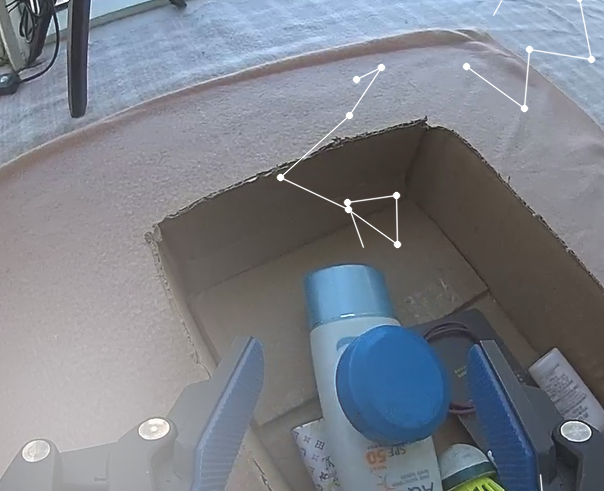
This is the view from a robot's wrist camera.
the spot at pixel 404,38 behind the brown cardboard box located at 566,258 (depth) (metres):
0.203
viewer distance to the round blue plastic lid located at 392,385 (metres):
0.151
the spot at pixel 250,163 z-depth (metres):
0.289
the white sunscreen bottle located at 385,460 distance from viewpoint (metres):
0.154
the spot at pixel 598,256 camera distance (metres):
0.262
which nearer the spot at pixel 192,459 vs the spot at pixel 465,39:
spot at pixel 192,459
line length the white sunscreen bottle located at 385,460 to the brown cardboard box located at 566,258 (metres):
0.132
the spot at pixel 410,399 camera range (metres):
0.149
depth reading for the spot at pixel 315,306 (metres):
0.198
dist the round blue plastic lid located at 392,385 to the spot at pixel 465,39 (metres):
0.401
